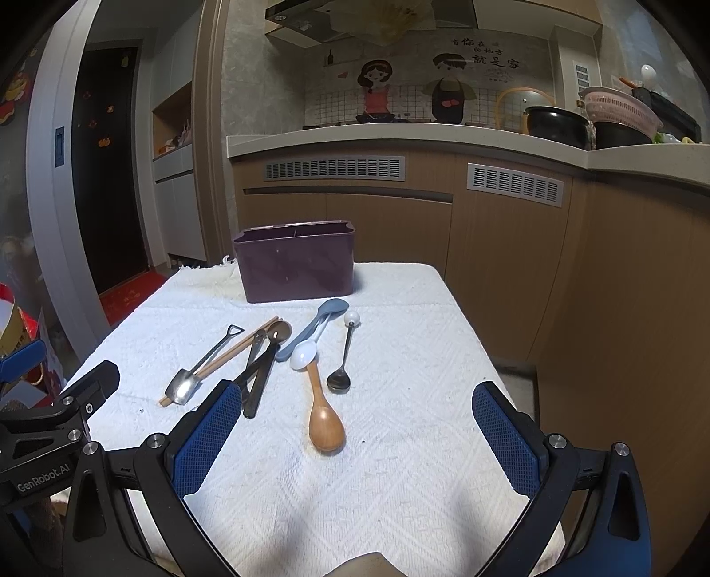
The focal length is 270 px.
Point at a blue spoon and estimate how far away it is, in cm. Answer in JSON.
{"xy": [333, 305], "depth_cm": 39.7}
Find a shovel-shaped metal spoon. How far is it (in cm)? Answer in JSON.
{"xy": [183, 385], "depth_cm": 25.2}
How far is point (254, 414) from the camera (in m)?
0.235
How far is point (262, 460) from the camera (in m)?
0.192
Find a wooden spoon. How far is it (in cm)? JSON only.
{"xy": [326, 431], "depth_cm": 20.9}
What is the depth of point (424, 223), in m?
0.816
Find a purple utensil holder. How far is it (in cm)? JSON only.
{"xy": [299, 261], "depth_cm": 40.6}
